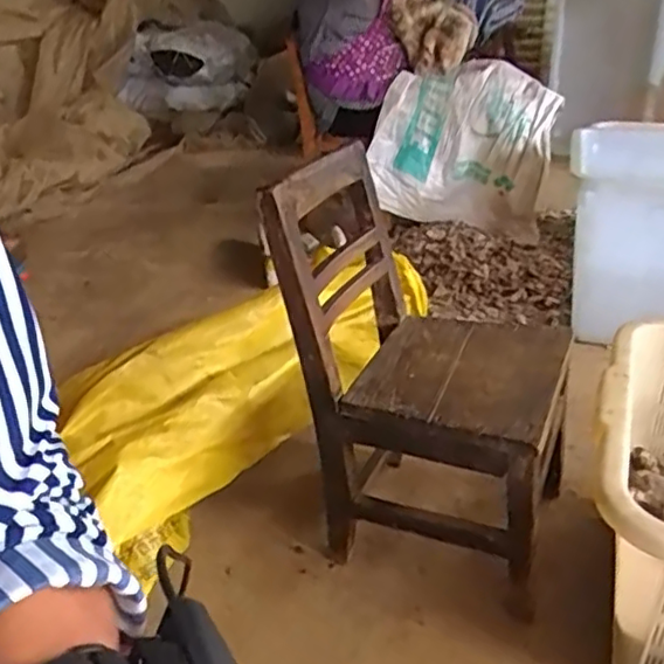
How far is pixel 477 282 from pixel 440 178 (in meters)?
0.304

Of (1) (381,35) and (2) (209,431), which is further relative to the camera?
(1) (381,35)

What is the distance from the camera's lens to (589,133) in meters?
1.551

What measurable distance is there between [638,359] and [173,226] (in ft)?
5.256

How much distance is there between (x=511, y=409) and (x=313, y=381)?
23.0cm

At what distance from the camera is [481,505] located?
3.422ft

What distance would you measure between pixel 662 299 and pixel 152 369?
102.9cm

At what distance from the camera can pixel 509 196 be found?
174.4 centimetres

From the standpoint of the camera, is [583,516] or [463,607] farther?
[583,516]

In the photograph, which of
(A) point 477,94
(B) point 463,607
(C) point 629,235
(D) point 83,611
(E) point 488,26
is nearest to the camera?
(D) point 83,611

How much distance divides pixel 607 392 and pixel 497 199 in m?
1.053

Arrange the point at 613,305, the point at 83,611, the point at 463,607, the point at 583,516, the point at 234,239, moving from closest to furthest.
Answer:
1. the point at 83,611
2. the point at 463,607
3. the point at 583,516
4. the point at 613,305
5. the point at 234,239

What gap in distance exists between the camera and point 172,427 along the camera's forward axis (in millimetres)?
929

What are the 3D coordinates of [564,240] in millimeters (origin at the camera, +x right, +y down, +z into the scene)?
(623, -246, 1873)

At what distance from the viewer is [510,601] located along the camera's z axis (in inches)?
34.33

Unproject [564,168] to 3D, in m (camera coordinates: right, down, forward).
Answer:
(0.680, -0.478, 2.045)

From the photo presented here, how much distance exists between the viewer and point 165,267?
1827mm

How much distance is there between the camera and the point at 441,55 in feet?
5.733

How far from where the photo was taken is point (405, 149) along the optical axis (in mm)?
1760

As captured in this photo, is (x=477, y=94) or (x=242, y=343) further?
(x=477, y=94)

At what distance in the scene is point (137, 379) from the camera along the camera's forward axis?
40.14 inches

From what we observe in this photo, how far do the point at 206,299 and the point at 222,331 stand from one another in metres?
0.611

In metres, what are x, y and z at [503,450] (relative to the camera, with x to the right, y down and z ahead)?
(0.184, 0.128, 0.751)
